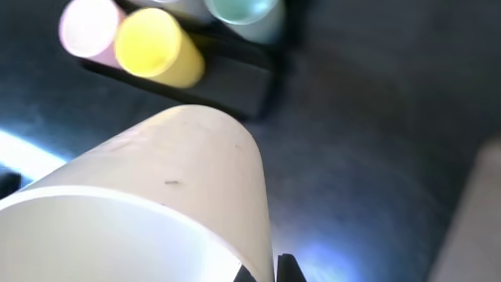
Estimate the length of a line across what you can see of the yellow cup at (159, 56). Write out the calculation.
Actual size ≈ 6.7 cm
Edges: (152, 80), (171, 16)
Apparent size = √((171 − 152)² + (80 − 16)²) = 67 px
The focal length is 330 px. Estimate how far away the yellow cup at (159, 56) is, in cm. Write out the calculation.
Distance = focal length × actual size / apparent size = 330 × 6.7 / 67 = 33.0 cm
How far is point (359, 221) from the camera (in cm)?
36.2
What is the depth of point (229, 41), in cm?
38.7
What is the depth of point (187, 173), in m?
0.088
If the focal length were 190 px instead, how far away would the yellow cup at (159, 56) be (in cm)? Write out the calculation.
Distance = focal length × actual size / apparent size = 190 × 6.7 / 67 = 19.0 cm
